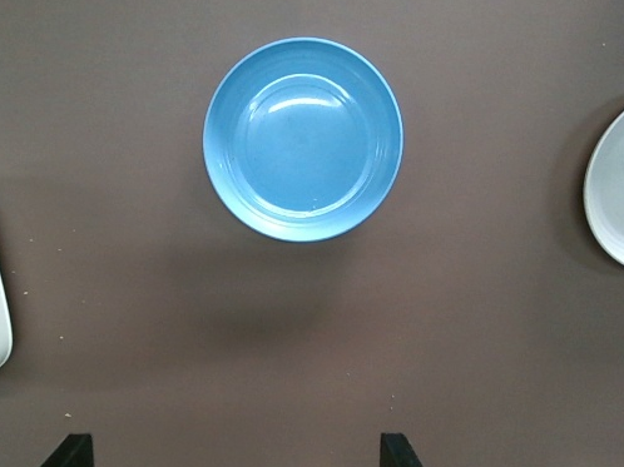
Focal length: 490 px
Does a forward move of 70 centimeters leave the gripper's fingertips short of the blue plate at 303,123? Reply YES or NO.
NO
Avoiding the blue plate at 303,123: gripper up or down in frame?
down
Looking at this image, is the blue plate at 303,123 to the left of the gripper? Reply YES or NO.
NO
